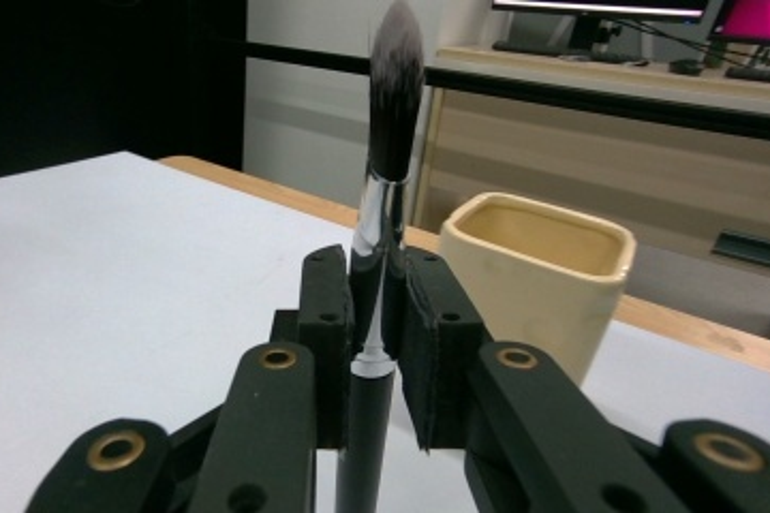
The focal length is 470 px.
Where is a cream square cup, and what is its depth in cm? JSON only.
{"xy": [518, 236], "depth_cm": 26.9}
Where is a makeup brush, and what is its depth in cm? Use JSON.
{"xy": [371, 415], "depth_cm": 9.2}
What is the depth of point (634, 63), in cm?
123.4
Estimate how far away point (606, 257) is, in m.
0.241
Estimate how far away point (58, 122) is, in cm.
122.7
